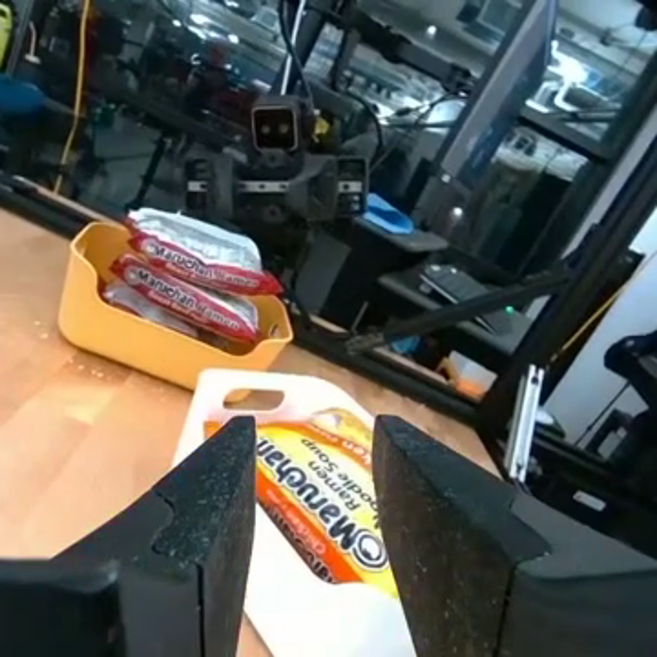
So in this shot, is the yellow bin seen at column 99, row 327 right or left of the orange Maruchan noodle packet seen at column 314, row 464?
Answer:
left
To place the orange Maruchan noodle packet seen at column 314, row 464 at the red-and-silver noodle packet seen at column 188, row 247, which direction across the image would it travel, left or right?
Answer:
left
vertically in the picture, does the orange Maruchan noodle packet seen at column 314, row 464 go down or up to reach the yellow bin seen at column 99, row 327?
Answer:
up
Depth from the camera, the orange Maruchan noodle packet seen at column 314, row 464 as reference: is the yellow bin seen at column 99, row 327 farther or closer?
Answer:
farther
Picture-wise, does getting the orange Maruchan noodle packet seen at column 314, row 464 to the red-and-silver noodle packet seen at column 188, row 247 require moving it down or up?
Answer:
up
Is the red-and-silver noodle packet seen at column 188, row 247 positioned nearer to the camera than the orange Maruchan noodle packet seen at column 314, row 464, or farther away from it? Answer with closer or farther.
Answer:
farther
